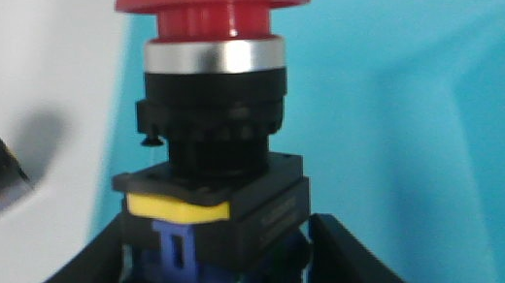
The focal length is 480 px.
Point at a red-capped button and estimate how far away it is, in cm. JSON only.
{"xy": [209, 7], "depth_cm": 8.7}
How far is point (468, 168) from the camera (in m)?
0.33
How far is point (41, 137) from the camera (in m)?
0.34
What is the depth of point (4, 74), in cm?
36.1
